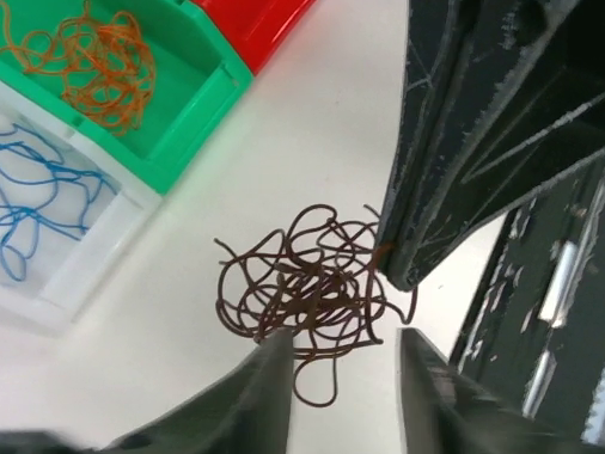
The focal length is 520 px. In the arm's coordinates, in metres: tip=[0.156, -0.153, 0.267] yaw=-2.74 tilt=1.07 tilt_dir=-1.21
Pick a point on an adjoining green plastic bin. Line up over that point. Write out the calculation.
Adjoining green plastic bin: pixel (187, 34)
Spot straight below the gripper: (324, 357)
Offset right in the picture ≈ -0.106 m
Offset up in the picture ≈ 0.237 m
Picture right, in the arm's axes = (cos(yaw), sin(yaw)) = (cos(-2.74), sin(-2.74)) = (-0.920, -0.391)
Picture up, in the arm's axes = (-sin(yaw), cos(yaw)) = (0.391, -0.920)
Move = offset right · picture right + offset up · picture up = -0.106 · (-0.920, -0.391) + 0.237 · (0.391, -0.920) = (0.190, -0.177) m
Goal = tip + move = (0.156, -0.153) + (0.190, -0.177) = (0.346, -0.330) m
Length of the move = √(0.190² + (-0.177)²) = 0.260 m
Lined up before moving (within 0.02 m)? 0.260 ≥ 0.02, so no
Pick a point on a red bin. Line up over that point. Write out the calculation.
Red bin: pixel (254, 10)
Spot straight below the gripper: (324, 357)
Offset right in the picture ≈ -0.058 m
Offset up in the picture ≈ 0.265 m
Picture right, in the arm's axes = (cos(yaw), sin(yaw)) = (cos(-2.74), sin(-2.74)) = (-0.920, -0.391)
Picture up, in the arm's axes = (-sin(yaw), cos(yaw)) = (0.391, -0.920)
Move = offset right · picture right + offset up · picture up = -0.058 · (-0.920, -0.391) + 0.265 · (0.391, -0.920) = (0.157, -0.221) m
Goal = tip + move = (0.156, -0.153) + (0.157, -0.221) = (0.313, -0.374) m
Length of the move = √(0.157² + (-0.221)²) = 0.271 m
Lined up before moving (within 0.02 m)? 0.271 ≥ 0.02, so no
